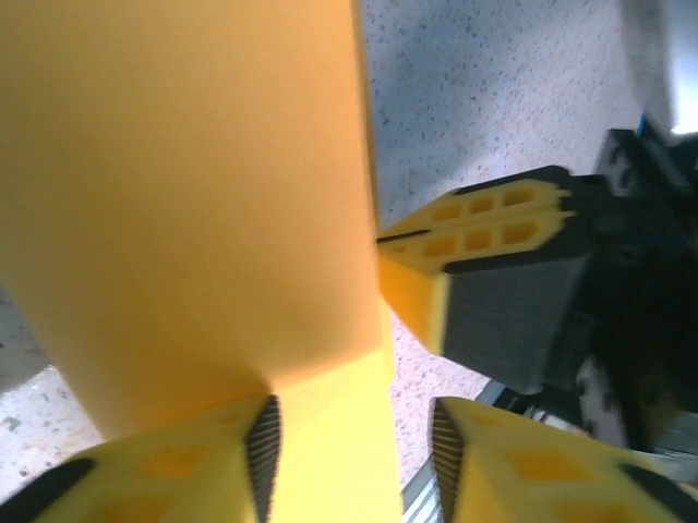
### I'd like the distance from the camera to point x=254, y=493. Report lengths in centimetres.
7.4 centimetres

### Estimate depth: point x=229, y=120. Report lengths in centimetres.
6.5 centimetres

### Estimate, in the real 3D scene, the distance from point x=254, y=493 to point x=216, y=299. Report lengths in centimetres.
3.5 centimetres

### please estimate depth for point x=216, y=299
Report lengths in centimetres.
7.6 centimetres

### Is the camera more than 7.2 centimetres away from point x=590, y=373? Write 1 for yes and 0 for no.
1

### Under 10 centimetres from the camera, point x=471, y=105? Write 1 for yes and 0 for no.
0

